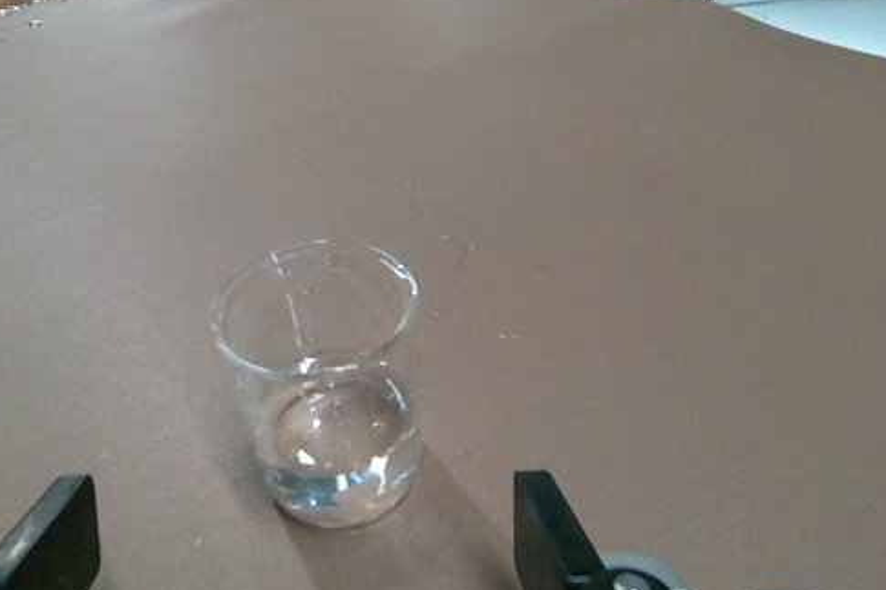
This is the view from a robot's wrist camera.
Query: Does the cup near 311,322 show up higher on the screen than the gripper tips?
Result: yes
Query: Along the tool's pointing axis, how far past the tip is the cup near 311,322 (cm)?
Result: roughly 8.4cm
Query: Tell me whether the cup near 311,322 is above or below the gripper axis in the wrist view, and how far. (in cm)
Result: up 1.6cm
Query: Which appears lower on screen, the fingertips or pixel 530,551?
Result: pixel 530,551
